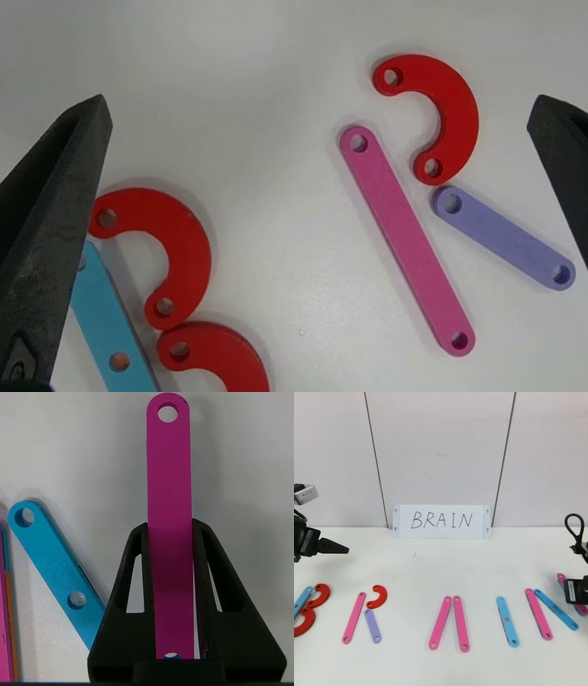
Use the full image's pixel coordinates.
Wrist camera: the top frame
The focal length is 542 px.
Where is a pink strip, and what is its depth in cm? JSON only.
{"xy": [407, 240], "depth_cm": 27.4}
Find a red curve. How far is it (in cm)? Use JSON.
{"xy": [442, 111], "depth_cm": 27.8}
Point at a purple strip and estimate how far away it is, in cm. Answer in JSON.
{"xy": [502, 236], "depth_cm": 28.0}
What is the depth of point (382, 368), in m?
0.28
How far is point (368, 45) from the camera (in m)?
0.28
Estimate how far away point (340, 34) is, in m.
0.28
